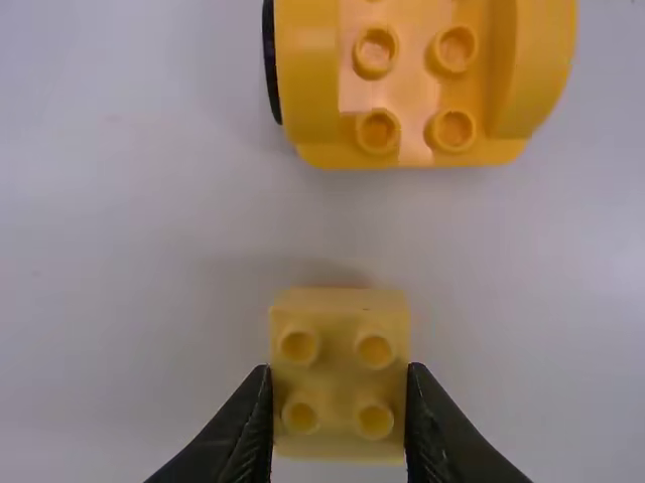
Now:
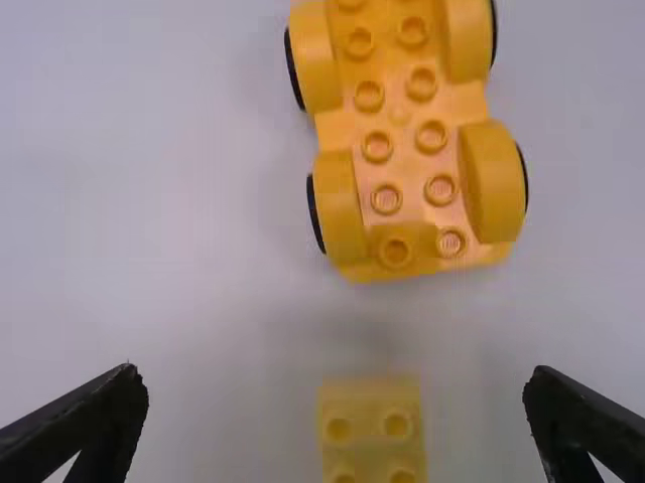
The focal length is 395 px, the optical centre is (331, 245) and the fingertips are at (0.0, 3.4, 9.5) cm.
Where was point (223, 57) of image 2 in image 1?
out of view
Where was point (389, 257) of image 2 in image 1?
[367, 139]
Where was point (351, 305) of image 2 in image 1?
[311, 196]
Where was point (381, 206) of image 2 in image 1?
[366, 63]
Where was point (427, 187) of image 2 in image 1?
[436, 45]
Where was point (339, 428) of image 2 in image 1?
[299, 344]
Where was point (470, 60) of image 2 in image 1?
out of view
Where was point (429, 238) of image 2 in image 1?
[424, 121]
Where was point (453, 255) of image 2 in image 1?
[451, 147]
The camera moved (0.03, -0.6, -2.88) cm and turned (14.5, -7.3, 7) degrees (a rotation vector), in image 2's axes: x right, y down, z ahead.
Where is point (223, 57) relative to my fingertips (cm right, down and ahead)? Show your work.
Match in image 1: out of view, so can't triangulate
Estimated depth ≈ 14.7 cm
Right of the camera = (x − centre x) × depth ÷ focal length = (223 − 331) × 14.7 ÷ 395 = -4.0 cm
Down from the camera = (y − centre y) × depth ÷ focal length = (57 − 245) × 14.7 ÷ 395 = -7.0 cm
Offset = (right, down, depth) − fingertips = (-4.0, -7.0, 14.7) − (0.0, 3.4, 9.5) = (-4.0, -10.4, 5.2) cm
Between the fingers? no
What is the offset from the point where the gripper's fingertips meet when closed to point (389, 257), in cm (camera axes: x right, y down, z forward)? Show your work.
Match in image 1: (367, 139)
Lens distortion: small
With the camera's turn undone = (367, 139) rotated by (-14.5, 7.3, -7) degrees = (409, 234)
Shift in y = 234 − 257 = -23 px
Pixels from centre = 234 − 245 = -11 px
Depth = (focal length × move down − pixels from centre × move ahead) ÷ shift = (395 × (-0.6) − (-11) × (-2.88)) ÷ (-23) = (-237 − 31.68) ÷ (-23) = -268.68 ÷ (-23) = 11.7 cm
Right of the camera = (x − centre x) × depth ÷ focal length = (389 − 331) × 11.7 ÷ 395 = 1.7 cm
Down from the camera = (y − centre y) × depth ÷ focal length = (257 − 245) × 11.7 ÷ 395 = 0.4 cm
Offset = (right, down, depth) − fingertips = (1.7, 0.4, 11.7) − (0.0, 3.4, 9.5) = (1.7, -3.0, 2.2) cm
Between the fingers? no
